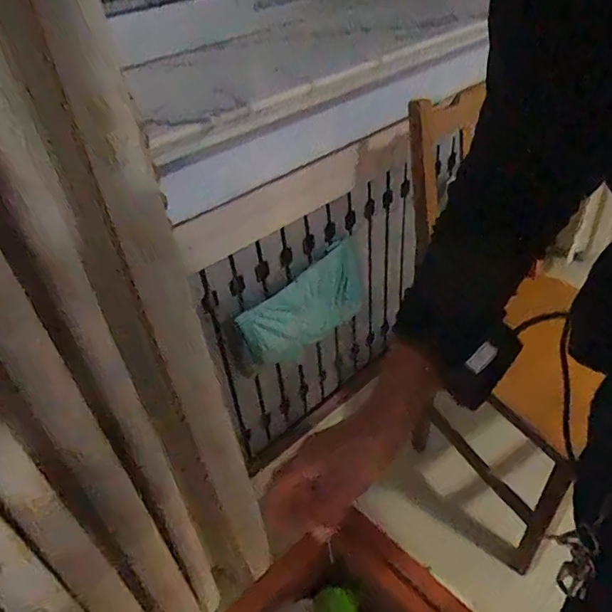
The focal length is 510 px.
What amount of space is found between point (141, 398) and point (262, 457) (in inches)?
17.04

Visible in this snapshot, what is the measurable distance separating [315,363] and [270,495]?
308 mm

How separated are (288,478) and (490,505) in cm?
46.6

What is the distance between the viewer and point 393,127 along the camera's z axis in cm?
100.5

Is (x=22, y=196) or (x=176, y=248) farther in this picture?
(x=176, y=248)

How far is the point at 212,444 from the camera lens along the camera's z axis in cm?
99.7

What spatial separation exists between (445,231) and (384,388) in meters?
0.896

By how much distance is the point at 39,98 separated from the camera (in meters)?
0.367

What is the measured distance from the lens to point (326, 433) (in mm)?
1196

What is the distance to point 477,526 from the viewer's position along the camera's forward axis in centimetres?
114.0

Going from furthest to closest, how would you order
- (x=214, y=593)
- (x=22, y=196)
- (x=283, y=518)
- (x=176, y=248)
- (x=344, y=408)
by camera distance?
(x=344, y=408) > (x=283, y=518) > (x=214, y=593) > (x=176, y=248) > (x=22, y=196)

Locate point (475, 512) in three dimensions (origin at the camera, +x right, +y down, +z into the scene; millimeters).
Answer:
(386, 470, 1159)

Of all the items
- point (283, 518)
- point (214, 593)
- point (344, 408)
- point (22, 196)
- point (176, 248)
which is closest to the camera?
point (22, 196)

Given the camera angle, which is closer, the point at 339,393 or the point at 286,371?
the point at 286,371

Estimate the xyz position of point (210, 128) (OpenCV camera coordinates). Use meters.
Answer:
(-0.129, -0.239, 0.686)

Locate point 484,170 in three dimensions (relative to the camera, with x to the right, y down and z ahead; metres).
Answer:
(0.145, -0.110, 0.412)

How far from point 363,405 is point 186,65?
84.2 cm

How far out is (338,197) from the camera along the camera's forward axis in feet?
3.292

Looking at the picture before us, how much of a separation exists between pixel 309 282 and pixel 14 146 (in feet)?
2.213

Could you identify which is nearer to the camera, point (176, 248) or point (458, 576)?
point (176, 248)

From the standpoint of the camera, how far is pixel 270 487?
3.641 ft

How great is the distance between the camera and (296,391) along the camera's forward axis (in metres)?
1.188

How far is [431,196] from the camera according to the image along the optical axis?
90.1cm
